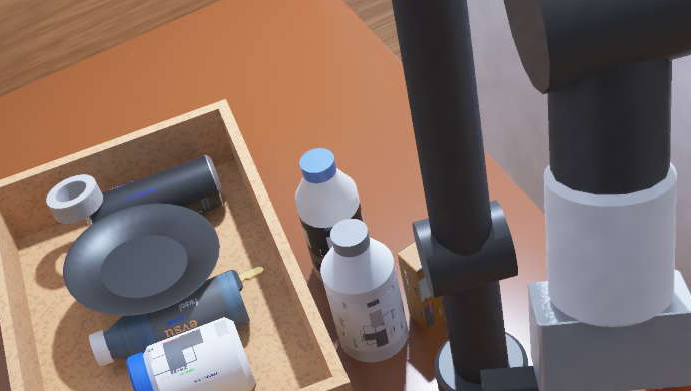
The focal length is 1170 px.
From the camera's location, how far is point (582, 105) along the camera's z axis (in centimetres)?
41.9

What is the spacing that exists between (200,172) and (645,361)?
72.1 cm

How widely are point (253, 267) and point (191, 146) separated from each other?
0.158 metres

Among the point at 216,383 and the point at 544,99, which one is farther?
the point at 544,99

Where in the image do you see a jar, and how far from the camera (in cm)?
(191, 373), 95.7 cm

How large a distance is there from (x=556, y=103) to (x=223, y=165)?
814 millimetres

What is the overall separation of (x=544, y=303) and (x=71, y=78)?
99.7cm

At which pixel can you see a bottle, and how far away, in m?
[364,294], 0.950 m

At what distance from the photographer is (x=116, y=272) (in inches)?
41.97

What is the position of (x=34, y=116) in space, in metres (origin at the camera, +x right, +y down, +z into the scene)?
(-0.357, -0.090, 1.333)

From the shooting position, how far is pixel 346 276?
0.947 meters

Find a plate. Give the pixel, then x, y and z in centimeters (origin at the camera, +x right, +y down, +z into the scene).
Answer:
(141, 259), at (-18.8, 5.9, 107.6)

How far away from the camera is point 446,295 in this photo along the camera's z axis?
87.4 cm

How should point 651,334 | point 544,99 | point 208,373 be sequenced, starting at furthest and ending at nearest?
1. point 544,99
2. point 208,373
3. point 651,334

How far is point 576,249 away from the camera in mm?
445

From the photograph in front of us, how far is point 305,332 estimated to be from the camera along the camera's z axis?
1.046m

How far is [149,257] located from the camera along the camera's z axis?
1.077 m

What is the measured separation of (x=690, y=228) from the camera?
1.232 meters

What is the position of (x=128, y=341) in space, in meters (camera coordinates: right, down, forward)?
(-0.190, 0.128, 1.024)

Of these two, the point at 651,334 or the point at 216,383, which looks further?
the point at 216,383
